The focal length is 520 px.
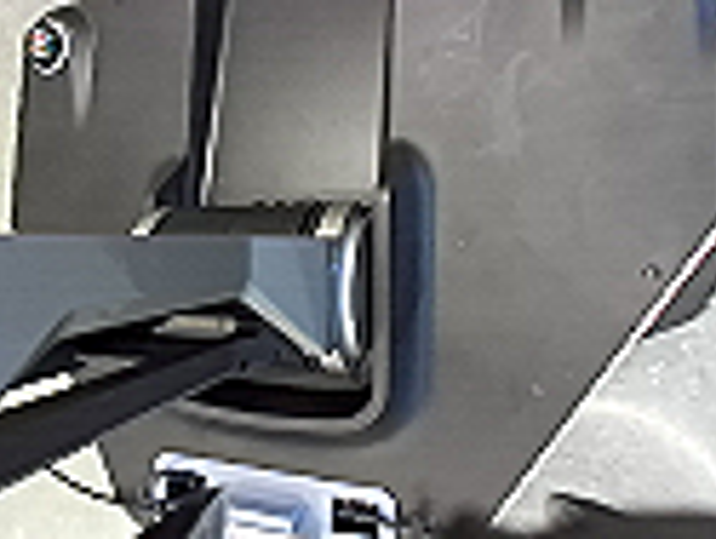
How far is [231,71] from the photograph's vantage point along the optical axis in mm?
505

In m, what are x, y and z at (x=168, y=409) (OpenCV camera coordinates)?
(-0.169, 0.126, 0.451)

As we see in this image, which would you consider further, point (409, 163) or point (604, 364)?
point (409, 163)

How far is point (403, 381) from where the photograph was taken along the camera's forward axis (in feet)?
1.24

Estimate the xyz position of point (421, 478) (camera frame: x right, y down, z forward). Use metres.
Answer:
(0.045, 0.151, 0.378)

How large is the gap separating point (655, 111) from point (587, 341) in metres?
0.16

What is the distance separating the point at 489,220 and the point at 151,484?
1.213 feet

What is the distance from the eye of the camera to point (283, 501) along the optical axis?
411mm

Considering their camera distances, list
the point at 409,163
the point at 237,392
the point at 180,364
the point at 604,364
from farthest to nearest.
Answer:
the point at 237,392
the point at 409,163
the point at 604,364
the point at 180,364

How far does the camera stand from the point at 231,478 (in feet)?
1.41

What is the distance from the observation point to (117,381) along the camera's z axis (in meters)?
0.18

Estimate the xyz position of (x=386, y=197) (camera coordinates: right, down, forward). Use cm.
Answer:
(1.9, -5.0, 36.0)

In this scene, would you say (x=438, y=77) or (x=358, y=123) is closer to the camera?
(x=438, y=77)

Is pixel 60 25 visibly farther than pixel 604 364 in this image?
Yes

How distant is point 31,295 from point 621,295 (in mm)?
345

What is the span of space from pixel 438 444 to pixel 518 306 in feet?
0.37

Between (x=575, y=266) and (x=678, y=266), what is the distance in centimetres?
6.1

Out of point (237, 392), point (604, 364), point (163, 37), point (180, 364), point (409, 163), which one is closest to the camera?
point (180, 364)

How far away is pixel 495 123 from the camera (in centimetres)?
38.9

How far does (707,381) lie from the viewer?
61.9cm

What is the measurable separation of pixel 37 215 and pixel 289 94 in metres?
0.29

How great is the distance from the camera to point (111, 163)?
0.49 metres

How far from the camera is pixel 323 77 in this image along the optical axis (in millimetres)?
473
